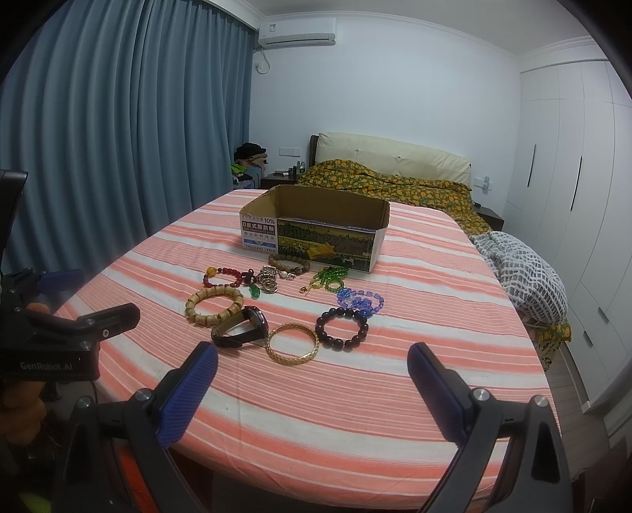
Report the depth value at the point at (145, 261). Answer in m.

0.45

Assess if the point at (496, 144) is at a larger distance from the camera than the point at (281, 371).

yes

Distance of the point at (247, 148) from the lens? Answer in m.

2.45

